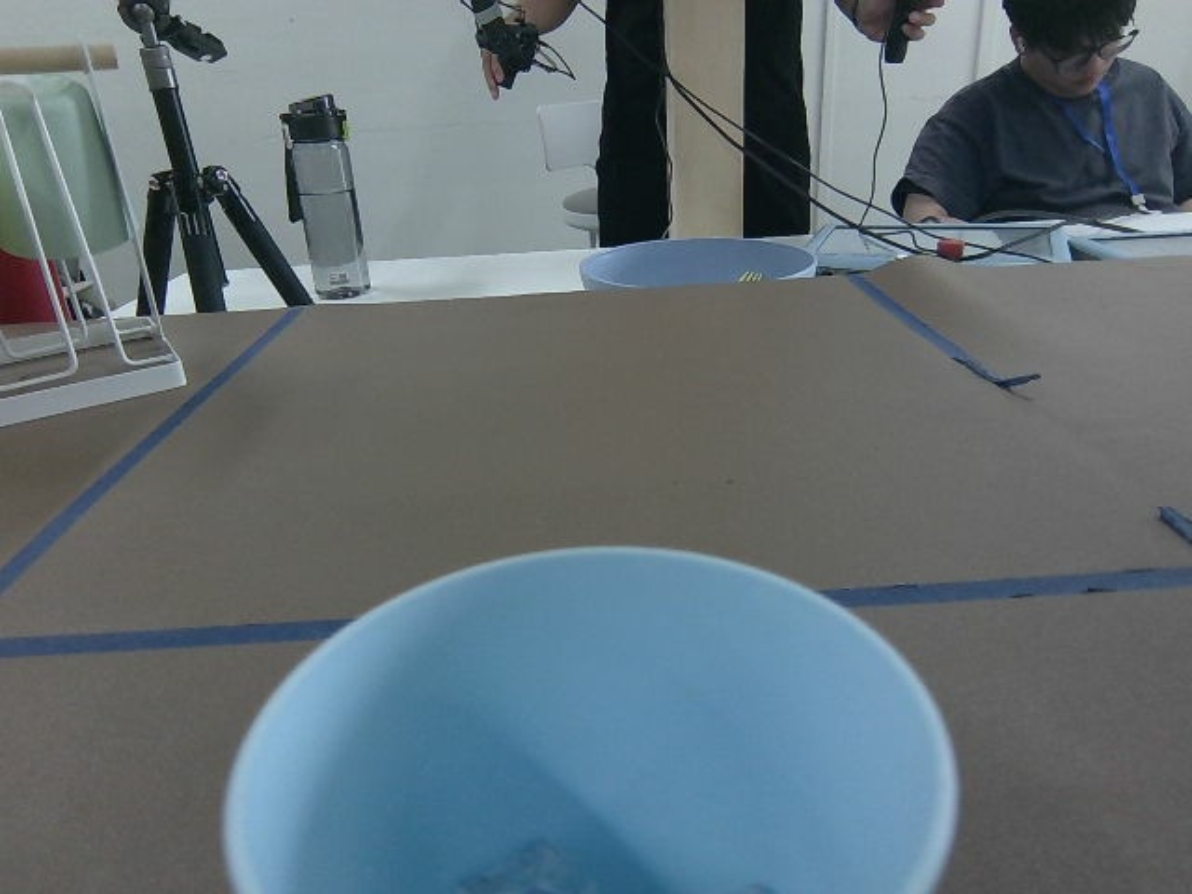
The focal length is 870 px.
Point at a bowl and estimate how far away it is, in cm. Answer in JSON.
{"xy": [663, 261], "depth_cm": 79.5}
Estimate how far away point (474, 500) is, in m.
0.339
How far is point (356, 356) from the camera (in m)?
0.513
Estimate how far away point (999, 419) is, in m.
0.384
